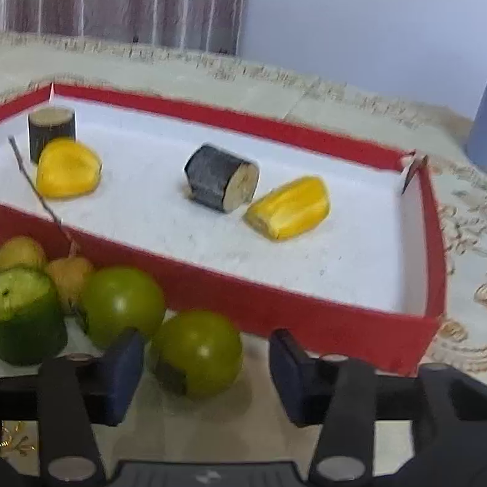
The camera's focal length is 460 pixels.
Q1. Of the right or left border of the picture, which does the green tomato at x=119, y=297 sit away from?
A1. Right.

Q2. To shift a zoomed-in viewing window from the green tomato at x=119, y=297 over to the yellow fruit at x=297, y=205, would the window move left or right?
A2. Right.

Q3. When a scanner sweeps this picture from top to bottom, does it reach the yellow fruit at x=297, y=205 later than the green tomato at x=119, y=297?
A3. No.

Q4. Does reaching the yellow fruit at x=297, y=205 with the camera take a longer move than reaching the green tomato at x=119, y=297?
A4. Yes.

